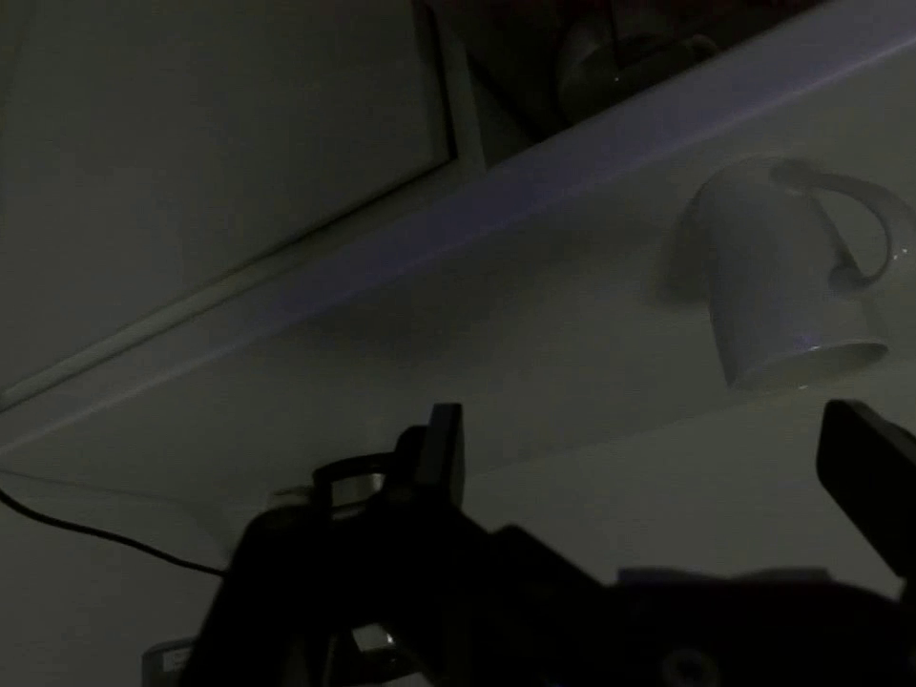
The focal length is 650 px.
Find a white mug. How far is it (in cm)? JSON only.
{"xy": [800, 335], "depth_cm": 26.9}
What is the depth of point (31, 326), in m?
0.576
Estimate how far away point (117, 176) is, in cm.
57.1
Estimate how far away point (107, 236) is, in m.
0.555
